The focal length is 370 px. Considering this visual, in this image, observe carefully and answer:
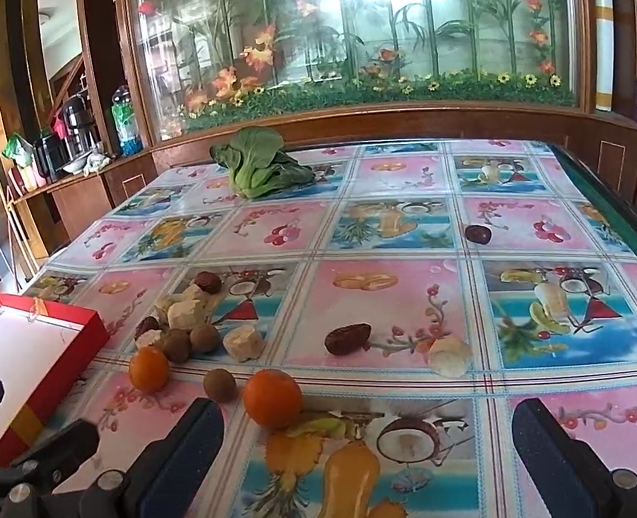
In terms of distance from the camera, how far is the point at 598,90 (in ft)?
3.40

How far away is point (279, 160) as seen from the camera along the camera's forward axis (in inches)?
19.69

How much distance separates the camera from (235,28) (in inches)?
46.90

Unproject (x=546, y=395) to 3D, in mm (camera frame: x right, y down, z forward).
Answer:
(128, 76, 171)

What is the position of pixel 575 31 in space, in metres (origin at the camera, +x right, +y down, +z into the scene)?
(0.880, -0.871, 0.924)

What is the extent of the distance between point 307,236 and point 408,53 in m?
1.10

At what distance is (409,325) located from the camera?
0.805 ft

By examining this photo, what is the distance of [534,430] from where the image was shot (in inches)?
3.06

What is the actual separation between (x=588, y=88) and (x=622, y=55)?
0.896ft

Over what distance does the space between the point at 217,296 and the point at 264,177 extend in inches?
9.22

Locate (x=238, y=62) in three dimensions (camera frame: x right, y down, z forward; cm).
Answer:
(-32.2, -74.2, 125.1)

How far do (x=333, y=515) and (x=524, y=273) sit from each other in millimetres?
235

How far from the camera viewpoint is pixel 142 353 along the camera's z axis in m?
0.23

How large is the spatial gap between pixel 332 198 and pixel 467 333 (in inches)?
11.05

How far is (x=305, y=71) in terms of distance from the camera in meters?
1.25

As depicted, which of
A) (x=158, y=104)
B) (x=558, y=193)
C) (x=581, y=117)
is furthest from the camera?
(x=158, y=104)

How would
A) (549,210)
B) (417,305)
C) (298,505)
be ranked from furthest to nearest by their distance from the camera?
1. (549,210)
2. (417,305)
3. (298,505)

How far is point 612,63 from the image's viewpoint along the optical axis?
3.208ft

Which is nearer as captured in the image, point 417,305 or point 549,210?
point 417,305

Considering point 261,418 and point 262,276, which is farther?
point 262,276

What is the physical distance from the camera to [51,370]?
22.5 centimetres

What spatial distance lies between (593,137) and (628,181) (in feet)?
0.68

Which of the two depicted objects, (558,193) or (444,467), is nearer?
(444,467)
